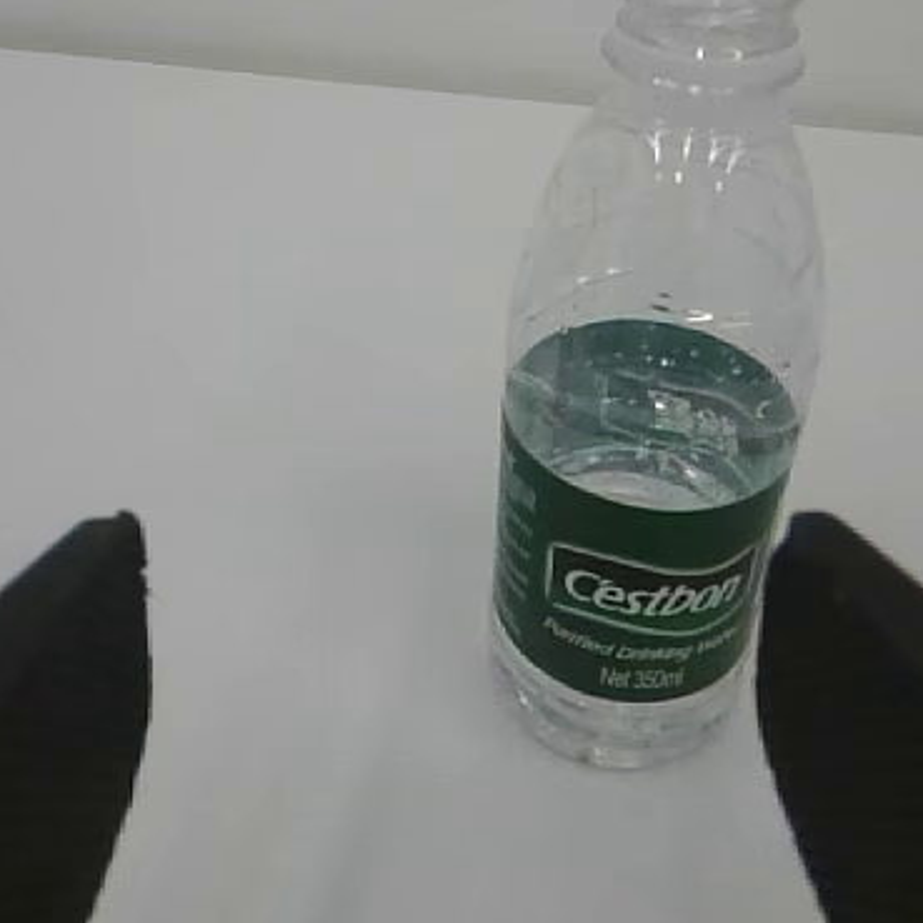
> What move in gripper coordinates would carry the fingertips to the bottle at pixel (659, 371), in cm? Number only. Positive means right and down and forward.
[3.8, 2.5, 8.6]
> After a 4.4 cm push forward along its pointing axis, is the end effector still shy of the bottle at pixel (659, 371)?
Yes
